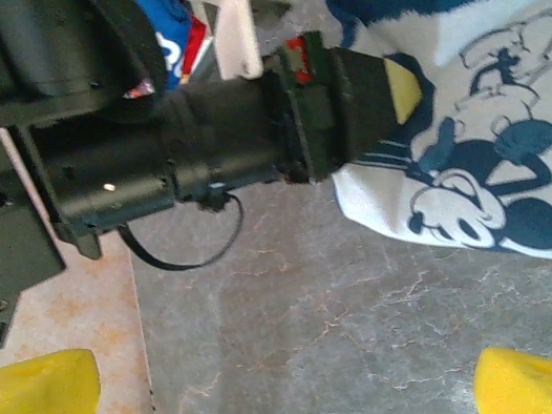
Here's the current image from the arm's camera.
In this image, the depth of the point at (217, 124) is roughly 18.9 centimetres.
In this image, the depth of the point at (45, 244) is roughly 15.9 centimetres.
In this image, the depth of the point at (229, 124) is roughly 19.0 centimetres.
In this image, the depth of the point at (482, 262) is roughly 23.9 centimetres.
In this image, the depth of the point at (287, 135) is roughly 19.8 centimetres.
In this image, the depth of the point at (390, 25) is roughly 24.1 centimetres.
